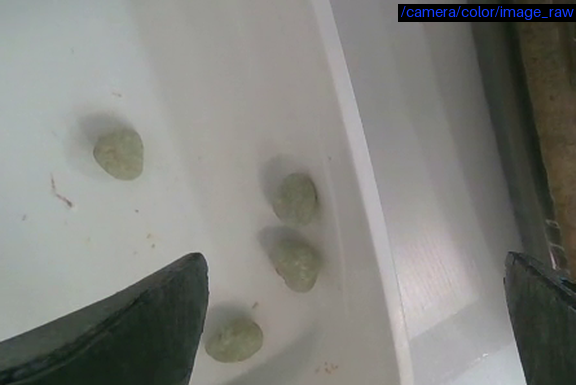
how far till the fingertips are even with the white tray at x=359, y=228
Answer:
The white tray at x=359, y=228 is 6.7 centimetres ahead.
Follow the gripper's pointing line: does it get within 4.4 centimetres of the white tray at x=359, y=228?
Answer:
No
